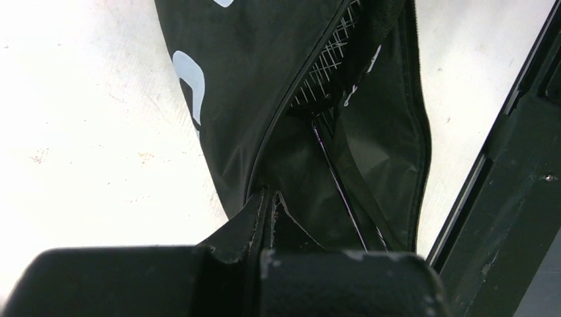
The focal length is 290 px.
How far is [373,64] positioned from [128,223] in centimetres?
30.9

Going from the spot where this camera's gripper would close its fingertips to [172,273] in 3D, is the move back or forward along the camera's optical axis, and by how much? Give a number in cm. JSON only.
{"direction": "back", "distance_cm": 11.7}

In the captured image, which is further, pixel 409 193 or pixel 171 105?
pixel 409 193

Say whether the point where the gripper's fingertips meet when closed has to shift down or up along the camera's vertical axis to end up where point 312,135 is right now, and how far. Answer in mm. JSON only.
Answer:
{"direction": "up", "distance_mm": 46}

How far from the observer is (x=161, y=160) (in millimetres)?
294

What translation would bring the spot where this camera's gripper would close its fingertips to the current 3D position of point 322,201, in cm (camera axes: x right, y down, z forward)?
(5.4, 2.7, 17.2)

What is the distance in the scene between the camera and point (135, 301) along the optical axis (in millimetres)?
31

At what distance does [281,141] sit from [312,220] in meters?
0.096

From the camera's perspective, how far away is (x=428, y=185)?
0.341 meters

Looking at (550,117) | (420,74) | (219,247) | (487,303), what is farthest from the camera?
(487,303)

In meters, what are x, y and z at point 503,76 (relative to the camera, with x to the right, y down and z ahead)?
(0.265, -0.100, 0.333)

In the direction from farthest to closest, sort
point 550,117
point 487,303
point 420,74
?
point 487,303, point 550,117, point 420,74

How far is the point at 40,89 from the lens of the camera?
0.878 feet

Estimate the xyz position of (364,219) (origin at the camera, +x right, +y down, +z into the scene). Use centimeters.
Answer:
(9.9, 6.7, 33.0)

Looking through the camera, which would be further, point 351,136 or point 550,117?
point 550,117

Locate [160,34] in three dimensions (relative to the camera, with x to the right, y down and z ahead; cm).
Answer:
(-11.5, -12.4, 27.5)

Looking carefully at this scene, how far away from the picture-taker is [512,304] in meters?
0.385

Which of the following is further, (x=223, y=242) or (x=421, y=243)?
(x=421, y=243)

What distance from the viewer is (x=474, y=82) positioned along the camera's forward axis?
12.94 inches

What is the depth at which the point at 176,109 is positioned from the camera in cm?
28.8

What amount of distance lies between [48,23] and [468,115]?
44.8 centimetres

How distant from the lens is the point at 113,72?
10.80 inches

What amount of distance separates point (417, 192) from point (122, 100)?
33.6cm

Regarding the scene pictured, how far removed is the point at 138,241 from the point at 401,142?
1.014ft

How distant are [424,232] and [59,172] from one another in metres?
0.411

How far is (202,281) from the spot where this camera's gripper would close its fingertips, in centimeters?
11.0

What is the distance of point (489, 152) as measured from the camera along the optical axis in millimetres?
348
